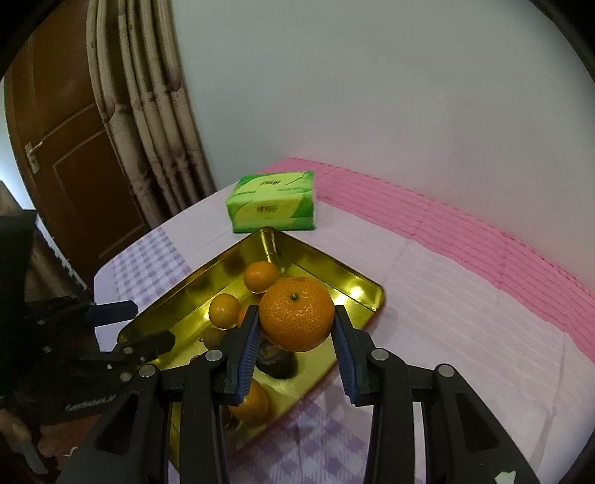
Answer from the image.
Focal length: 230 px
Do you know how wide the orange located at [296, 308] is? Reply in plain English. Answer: Around 3.5 centimeters, I'd say.
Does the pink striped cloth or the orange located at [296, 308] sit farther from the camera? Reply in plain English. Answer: It's the pink striped cloth.
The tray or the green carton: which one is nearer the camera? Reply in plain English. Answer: Pretty sure it's the tray.
